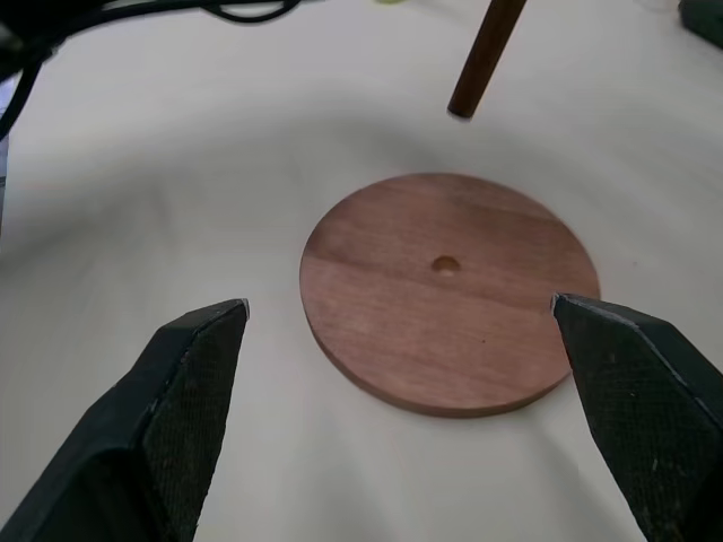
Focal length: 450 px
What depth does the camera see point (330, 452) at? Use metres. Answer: Roughly 0.177m from the viewpoint.
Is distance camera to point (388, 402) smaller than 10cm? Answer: No
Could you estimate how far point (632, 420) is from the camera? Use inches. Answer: Depth: 2.9in.
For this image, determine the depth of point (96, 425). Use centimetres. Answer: Roughly 5.8cm.
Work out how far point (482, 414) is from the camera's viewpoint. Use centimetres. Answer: I'd say 18.3cm.
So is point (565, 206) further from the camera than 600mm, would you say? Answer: No
